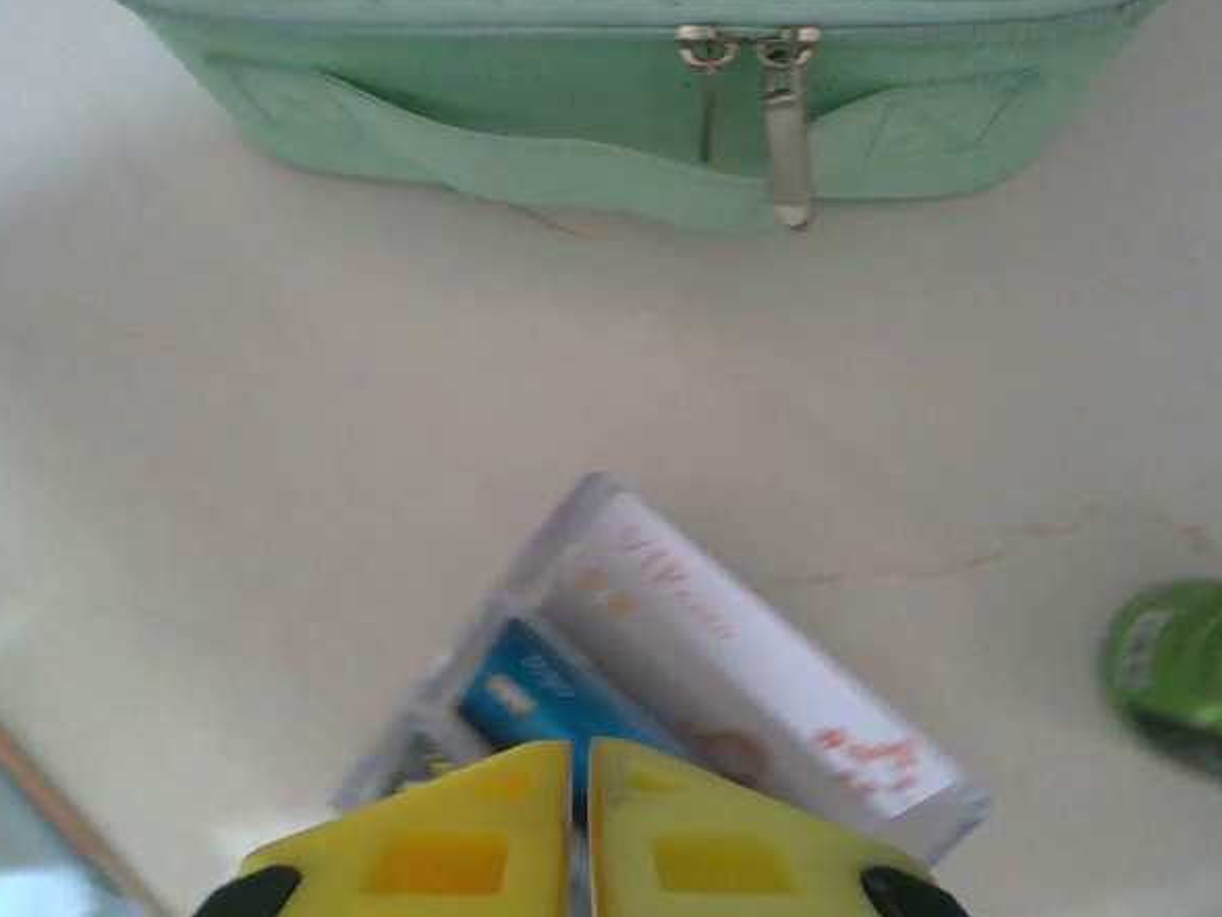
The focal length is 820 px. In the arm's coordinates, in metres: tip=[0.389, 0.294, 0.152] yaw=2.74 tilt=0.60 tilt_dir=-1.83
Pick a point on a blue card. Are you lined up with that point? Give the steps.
Blue card: at (544, 698)
Spot straight below the gripper: (616, 695)
Error right in the image ≈ -0.016 m
Error up in the image ≈ -0.003 m
Image right, in the arm's axes = (cos(yaw), sin(yaw)) = (cos(2.74), sin(2.74)) = (-0.920, 0.391)
Image up, in the arm's axes = (-sin(yaw), cos(yaw)) = (-0.391, -0.920)
Move = error right · image right + error up · image up = -0.016 · (-0.920, 0.391) + (-0.003) · (-0.391, -0.920) = (0.016, -0.003) m
Target = tip + move = (0.389, 0.294) + (0.016, -0.003) = (0.405, 0.291) m
Distance to move = √(0.016² + (-0.003)²) = 0.016 m
Lined up (within 0.02 m)? 0.016 < 0.02, so yes
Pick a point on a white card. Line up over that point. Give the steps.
White card: at (741, 667)
Spot straight below the gripper: (616, 695)
Error right in the image ≈ 0.026 m
Error up in the image ≈ 0.006 m
Image right, in the arm's axes = (cos(yaw), sin(yaw)) = (cos(2.74), sin(2.74)) = (-0.920, 0.391)
Image up, in the arm's axes = (-sin(yaw), cos(yaw)) = (-0.391, -0.920)
Move = error right · image right + error up · image up = 0.026 · (-0.920, 0.391) + 0.006 · (-0.391, -0.920) = (-0.026, 0.005) m
Target = tip + move = (0.389, 0.294) + (-0.026, 0.005) = (0.363, 0.299) m
Distance to move = √((-0.026)² + 0.005²) = 0.026 m
Lined up to begin with (within 0.02 m)? 0.026 ≥ 0.02, so no
